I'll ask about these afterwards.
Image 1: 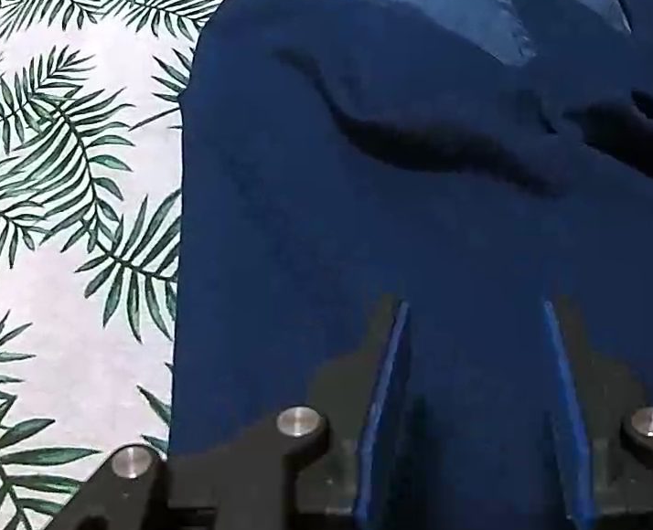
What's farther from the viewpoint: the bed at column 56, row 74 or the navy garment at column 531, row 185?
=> the bed
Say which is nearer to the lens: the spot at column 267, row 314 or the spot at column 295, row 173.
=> the spot at column 267, row 314
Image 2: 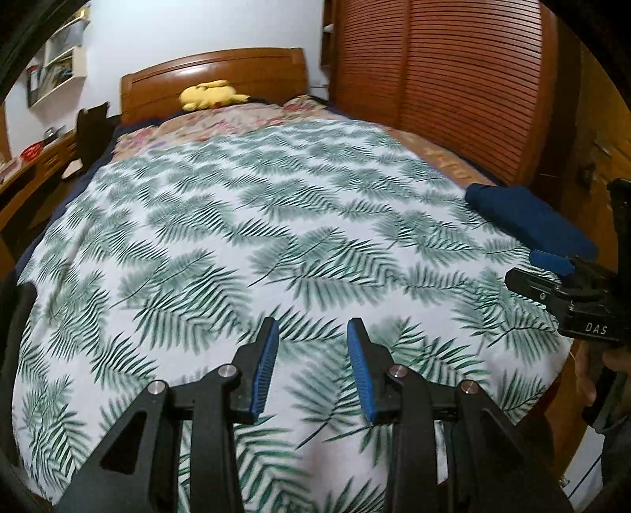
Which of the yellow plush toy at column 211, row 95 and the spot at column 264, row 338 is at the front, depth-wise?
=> the spot at column 264, row 338
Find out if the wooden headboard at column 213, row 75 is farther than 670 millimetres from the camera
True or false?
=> true
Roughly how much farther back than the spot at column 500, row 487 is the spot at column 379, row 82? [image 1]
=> 108 millimetres
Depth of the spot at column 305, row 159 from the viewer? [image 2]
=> 614 millimetres
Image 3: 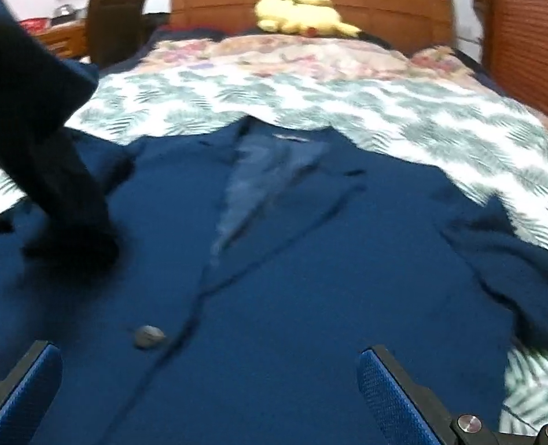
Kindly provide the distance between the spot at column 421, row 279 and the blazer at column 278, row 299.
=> 104 millimetres
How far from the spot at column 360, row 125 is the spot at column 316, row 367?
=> 462 millimetres
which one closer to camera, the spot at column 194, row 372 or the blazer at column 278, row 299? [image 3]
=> the spot at column 194, row 372
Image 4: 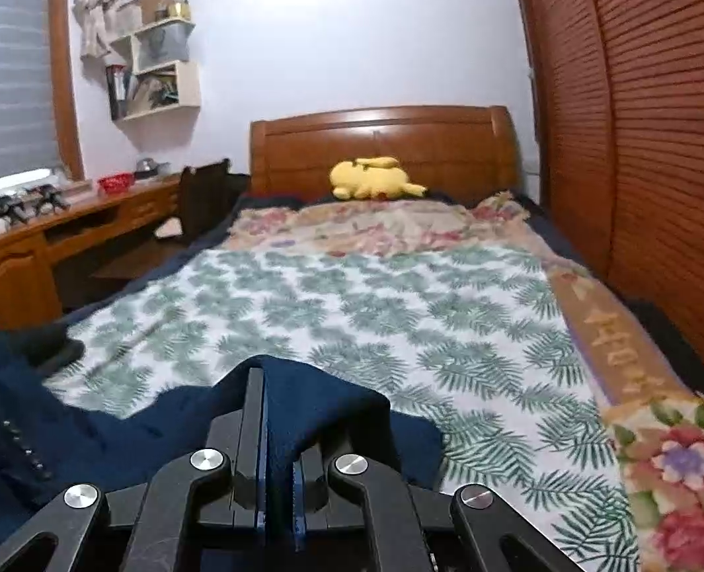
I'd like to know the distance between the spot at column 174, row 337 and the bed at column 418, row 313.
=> 538 millimetres
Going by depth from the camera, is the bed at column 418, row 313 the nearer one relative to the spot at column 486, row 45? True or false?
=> true
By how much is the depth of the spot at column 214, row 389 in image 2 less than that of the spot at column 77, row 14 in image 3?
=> 1654 millimetres
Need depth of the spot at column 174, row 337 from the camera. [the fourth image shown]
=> 818 millimetres
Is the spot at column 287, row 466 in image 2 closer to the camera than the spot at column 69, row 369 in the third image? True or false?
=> true
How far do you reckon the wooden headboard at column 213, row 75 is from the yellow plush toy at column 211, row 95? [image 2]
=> 261 millimetres
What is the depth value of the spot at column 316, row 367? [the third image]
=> 181 millimetres
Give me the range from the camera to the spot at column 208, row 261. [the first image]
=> 182 millimetres
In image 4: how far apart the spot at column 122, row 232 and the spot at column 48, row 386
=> 1335 millimetres
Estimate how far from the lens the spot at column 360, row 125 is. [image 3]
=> 559 millimetres
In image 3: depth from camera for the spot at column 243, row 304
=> 228 millimetres
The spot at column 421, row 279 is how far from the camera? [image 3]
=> 238 millimetres
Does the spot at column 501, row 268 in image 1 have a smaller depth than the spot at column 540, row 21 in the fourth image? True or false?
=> true
